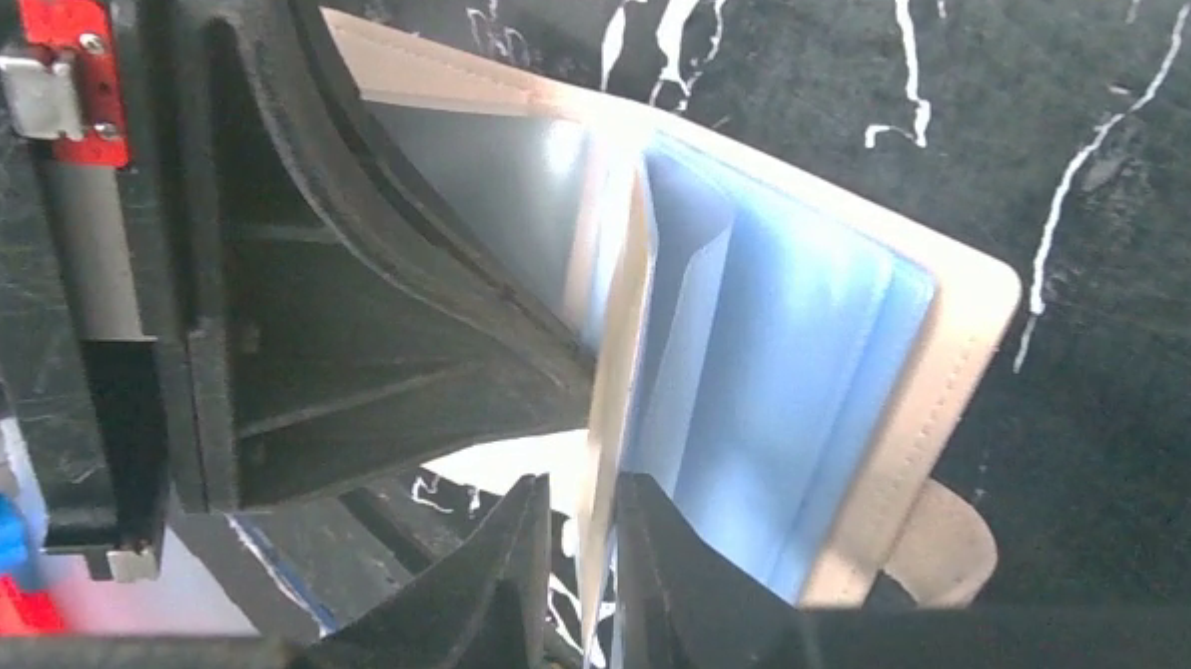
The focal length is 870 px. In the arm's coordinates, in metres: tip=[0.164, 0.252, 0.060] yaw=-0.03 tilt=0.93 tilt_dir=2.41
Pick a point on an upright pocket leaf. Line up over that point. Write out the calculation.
Upright pocket leaf: at (618, 350)
Where the gripper would land: (689, 421)
Gap right in the picture ≈ -0.013 m
Gap up in the picture ≈ 0.014 m
Picture right, in the arm's axes = (cos(yaw), sin(yaw)) = (cos(-0.03), sin(-0.03)) = (1.000, -0.030)
Picture up, in the arm's axes = (-sin(yaw), cos(yaw)) = (0.030, 1.000)
Move = gap right × picture right + gap up × picture up = -0.013 × (1.000, -0.030) + 0.014 × (0.030, 1.000) = (-0.013, 0.014) m
Target = tip + move = (0.164, 0.252) + (-0.013, 0.014) = (0.151, 0.266) m
Length of the move = √((-0.013)² + 0.014²) = 0.019 m
Lined up to begin with (within 0.02 m)? 0.019 < 0.02, so yes
